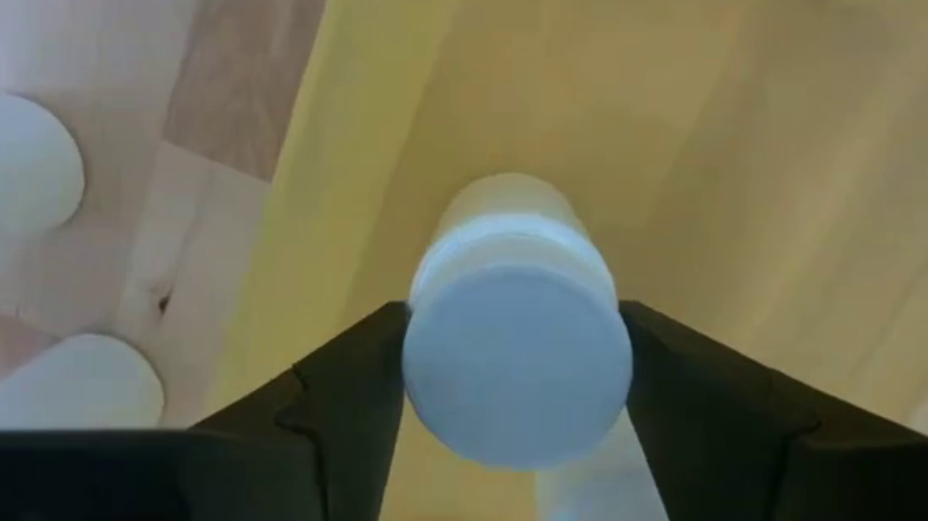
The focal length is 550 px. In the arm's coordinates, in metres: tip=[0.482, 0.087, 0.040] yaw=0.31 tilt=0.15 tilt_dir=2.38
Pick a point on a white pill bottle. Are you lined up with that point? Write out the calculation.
White pill bottle: at (511, 326)
Going straight down, the gripper lands at: (515, 322)
Gap right in the picture ≈ -0.001 m
Gap up in the picture ≈ 0.010 m
Picture right, in the arm's axes = (cos(yaw), sin(yaw)) = (cos(0.31), sin(0.31)) = (0.952, 0.305)
Picture up, in the arm's axes = (-sin(yaw), cos(yaw)) = (-0.305, 0.952)
Move = gap right × picture right + gap up × picture up = -0.001 × (0.952, 0.305) + 0.010 × (-0.305, 0.952) = (-0.004, 0.009) m
Goal = tip + move = (0.482, 0.087) + (-0.004, 0.009) = (0.478, 0.096) m
Length of the move = √((-0.004)² + 0.009²) = 0.010 m
Lined up (within 0.02 m)? 0.010 < 0.02, so yes
